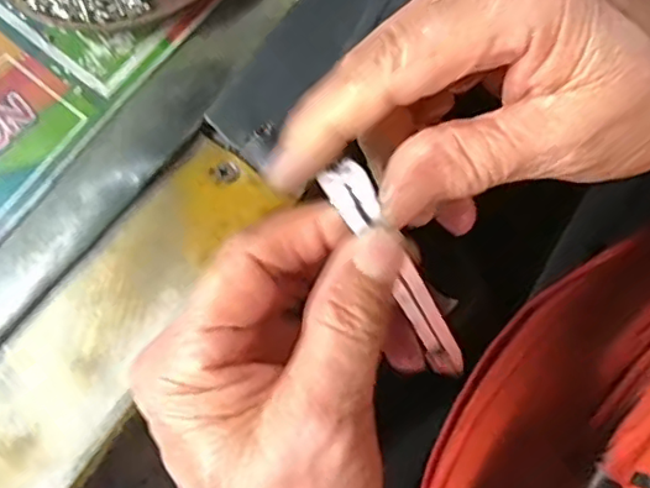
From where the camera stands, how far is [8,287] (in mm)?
251

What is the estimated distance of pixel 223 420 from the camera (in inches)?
7.14

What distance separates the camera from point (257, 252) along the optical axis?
0.190m

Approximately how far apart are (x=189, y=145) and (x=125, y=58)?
0.045m

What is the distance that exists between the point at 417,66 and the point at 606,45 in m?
0.046

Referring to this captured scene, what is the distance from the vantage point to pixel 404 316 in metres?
0.217

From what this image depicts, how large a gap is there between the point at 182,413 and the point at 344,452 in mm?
43

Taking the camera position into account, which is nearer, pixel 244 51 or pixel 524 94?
pixel 524 94

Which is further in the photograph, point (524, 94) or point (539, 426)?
point (539, 426)

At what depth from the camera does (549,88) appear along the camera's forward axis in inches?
6.86

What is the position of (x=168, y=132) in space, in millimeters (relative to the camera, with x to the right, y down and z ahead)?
(-60, -43, 258)

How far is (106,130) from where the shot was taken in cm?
25.7

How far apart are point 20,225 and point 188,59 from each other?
0.292ft

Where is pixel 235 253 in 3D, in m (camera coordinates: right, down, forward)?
(-0.025, 0.002, 0.191)

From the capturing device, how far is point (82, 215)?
0.254m

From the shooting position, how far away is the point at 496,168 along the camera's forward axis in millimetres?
179

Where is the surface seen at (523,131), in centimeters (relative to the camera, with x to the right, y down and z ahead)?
(5.1, -2.9, 17.7)

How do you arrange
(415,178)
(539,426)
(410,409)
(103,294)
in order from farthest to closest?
(410,409) > (539,426) > (103,294) > (415,178)

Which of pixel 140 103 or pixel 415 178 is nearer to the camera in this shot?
pixel 415 178

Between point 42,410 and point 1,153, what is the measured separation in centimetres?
9.8

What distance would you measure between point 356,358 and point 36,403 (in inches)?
5.03

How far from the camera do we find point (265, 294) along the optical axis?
0.631 feet

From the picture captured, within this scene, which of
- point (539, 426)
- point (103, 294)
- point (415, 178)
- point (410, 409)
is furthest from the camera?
point (410, 409)
